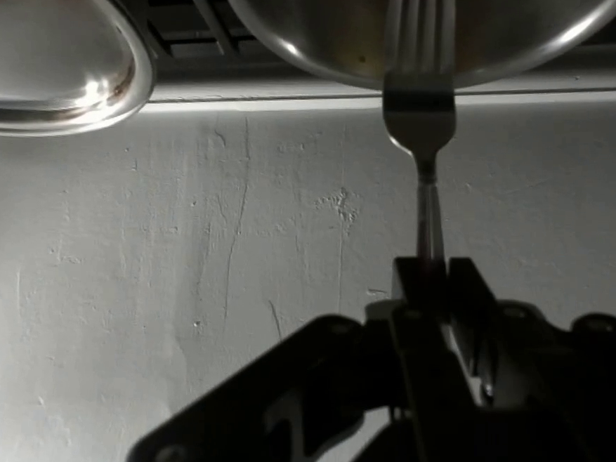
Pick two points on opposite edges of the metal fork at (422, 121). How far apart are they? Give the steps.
Real size ≈ 2.4 cm
Edge pixels: (384, 121), (455, 122)
Size in the image = √((455 - 384)² + (122 - 121)²) = 71 px
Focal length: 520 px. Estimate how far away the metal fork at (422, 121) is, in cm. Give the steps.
Depth = focal length × real size / size in the image = 520 × 2.4 / 71 = 17.6 cm
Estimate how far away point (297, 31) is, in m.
0.24
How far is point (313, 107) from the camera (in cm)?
48.2
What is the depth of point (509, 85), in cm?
45.6
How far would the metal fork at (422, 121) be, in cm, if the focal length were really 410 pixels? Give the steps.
Depth = focal length × real size / size in the image = 410 × 2.4 / 71 = 13.9 cm
